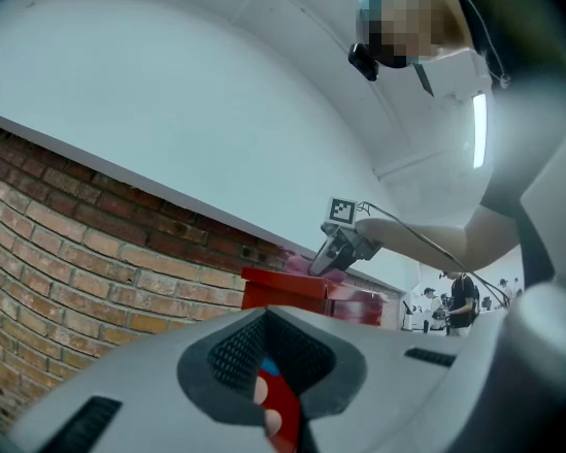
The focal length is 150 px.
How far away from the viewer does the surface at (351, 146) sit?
145.7 centimetres
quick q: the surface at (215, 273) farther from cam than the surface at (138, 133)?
Yep
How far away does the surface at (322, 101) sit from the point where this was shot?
128.3 centimetres
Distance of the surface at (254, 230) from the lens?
49.4 centimetres
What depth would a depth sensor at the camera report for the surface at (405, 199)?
238.8 centimetres
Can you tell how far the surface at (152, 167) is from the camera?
27.7 centimetres
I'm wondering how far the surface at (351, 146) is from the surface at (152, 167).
169.7 centimetres
